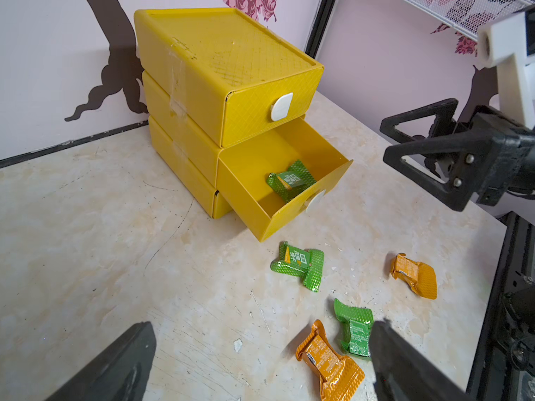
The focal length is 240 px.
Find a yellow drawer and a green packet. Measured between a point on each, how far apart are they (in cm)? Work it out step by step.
Yellow drawer: at (210, 198), depth ≈ 37.2 cm
Green packet: at (299, 263), depth ≈ 37.9 cm
Difference across the image ≈ 17.2 cm
Depth difference = 37.9 - 37.2 = 0.7 cm
Distance = √(difference across the image² + depth difference²) = √(17.2² + 0.7²) = 17.2 cm
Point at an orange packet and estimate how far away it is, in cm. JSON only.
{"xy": [337, 369], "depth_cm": 30.5}
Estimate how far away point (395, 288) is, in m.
0.41
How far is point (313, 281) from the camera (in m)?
0.38
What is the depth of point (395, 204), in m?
0.55
